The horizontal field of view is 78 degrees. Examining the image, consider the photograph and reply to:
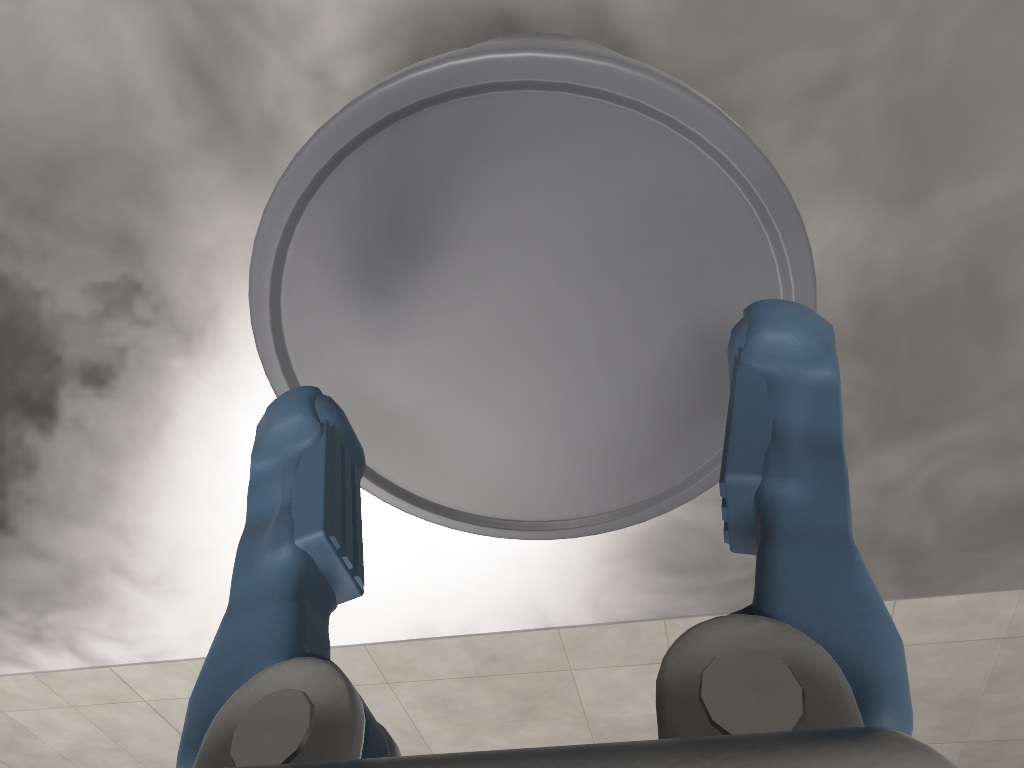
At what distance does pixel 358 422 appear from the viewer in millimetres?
163

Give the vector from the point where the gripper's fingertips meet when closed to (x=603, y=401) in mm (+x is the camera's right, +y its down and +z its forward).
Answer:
(19, 3, 32)

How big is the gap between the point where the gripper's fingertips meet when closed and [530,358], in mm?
26

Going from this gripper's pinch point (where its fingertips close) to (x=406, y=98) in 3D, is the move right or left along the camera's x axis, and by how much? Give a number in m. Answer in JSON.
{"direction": "left", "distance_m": 0.023}

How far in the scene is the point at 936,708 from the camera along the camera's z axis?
1.956 meters

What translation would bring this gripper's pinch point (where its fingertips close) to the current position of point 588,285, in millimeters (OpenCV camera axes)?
(13, -22, 13)

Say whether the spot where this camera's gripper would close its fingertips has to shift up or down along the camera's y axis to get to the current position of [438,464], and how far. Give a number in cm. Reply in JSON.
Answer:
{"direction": "down", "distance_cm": 2.1}

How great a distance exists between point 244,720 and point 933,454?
0.960 feet

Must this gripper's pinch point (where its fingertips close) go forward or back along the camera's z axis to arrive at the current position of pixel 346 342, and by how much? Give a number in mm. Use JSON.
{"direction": "forward", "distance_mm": 25}

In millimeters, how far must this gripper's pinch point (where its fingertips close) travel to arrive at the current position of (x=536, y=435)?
41

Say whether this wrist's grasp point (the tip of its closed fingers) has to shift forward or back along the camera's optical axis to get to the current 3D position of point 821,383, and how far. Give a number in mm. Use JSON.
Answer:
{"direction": "back", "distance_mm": 30}

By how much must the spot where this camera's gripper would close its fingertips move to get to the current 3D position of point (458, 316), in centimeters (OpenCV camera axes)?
(-1.6, -1.6, 2.0)

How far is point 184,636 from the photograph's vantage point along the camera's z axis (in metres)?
0.388

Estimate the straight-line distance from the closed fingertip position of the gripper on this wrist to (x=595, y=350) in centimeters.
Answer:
2.9

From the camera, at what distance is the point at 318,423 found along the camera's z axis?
0.115 meters

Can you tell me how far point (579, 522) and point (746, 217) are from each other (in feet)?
0.309

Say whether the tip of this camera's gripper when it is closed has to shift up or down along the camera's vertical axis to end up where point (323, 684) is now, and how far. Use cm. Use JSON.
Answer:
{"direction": "down", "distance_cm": 3.3}

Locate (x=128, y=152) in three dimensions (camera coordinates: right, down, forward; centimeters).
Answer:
(-13.0, -7.8, 21.4)

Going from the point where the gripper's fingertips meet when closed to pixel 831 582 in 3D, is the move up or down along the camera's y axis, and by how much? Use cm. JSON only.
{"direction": "down", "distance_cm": 2.0}

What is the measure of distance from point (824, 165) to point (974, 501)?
185 millimetres
